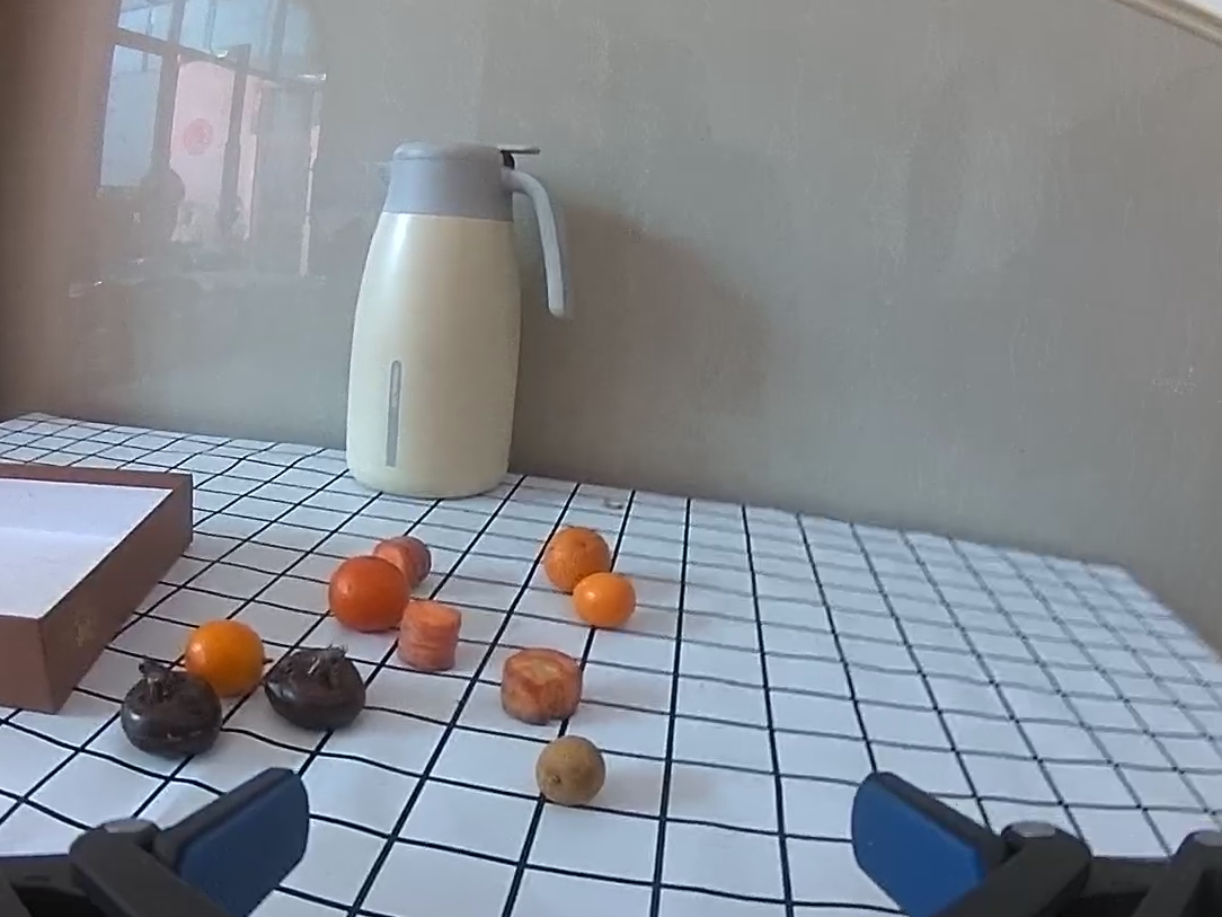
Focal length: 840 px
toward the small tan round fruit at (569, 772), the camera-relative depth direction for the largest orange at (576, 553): closer
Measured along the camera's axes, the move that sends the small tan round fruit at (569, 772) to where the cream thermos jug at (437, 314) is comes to 0.10 meters left, 0.27 meters up and 0.28 meters forward.
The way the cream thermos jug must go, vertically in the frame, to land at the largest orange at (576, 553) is down.
